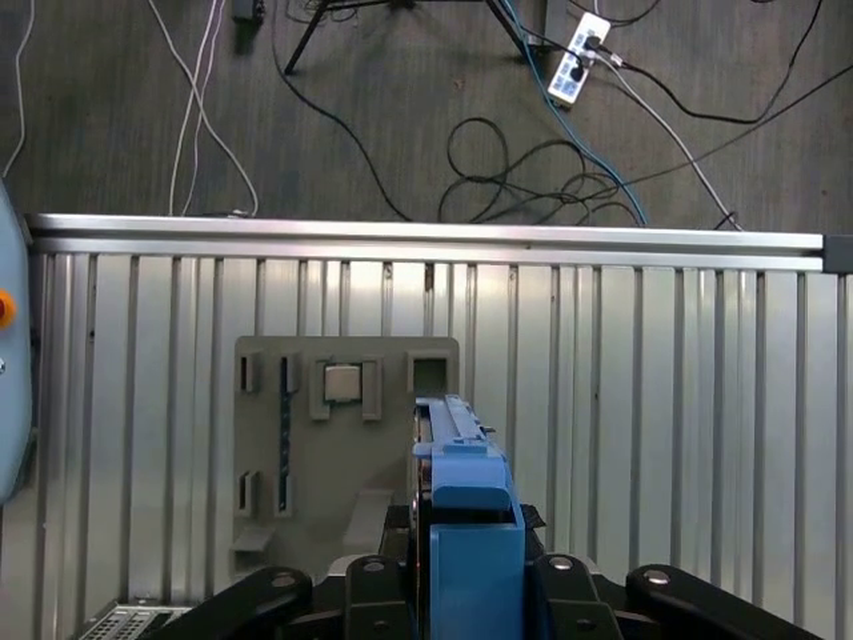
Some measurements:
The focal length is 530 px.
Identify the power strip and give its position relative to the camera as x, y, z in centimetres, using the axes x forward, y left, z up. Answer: (134.1, -37.7, 68.1)
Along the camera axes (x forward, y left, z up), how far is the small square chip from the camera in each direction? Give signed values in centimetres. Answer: (48.1, 7.1, -5.1)
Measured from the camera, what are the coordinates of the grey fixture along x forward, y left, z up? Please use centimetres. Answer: (48.5, 14.2, -11.8)
